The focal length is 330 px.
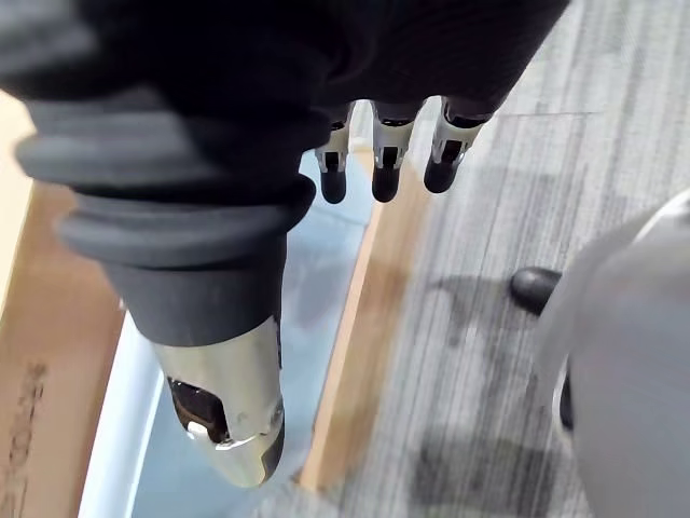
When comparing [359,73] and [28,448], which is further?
[28,448]

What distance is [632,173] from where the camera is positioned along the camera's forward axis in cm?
47.1

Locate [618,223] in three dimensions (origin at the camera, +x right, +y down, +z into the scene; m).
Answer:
(0.405, -0.069, 0.470)

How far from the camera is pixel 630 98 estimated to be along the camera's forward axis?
1.588 feet

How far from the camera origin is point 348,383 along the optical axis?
18.21 inches

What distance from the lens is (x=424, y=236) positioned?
59.9 centimetres

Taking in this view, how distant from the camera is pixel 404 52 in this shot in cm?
6.4

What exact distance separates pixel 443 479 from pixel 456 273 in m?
0.335

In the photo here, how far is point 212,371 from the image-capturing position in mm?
71

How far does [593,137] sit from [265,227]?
632mm

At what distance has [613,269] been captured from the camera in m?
0.224

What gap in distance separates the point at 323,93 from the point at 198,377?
6.6cm

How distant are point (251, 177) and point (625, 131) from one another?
64.8 centimetres

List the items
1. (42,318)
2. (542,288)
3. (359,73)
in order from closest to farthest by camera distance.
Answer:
(359,73), (42,318), (542,288)

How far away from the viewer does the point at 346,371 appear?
17.64 inches

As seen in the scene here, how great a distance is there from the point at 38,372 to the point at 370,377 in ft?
1.449

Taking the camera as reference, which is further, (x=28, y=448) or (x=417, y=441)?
(x=417, y=441)

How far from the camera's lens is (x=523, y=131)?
54.7cm

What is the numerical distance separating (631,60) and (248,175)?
27.85 inches

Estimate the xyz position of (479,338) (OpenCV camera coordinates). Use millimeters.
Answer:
(232, 108, 532)

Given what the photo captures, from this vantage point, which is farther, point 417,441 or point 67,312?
point 417,441

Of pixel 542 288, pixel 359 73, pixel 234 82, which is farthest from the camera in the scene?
pixel 542 288

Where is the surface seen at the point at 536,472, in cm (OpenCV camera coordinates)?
(28.9, 29.0, 47.4)
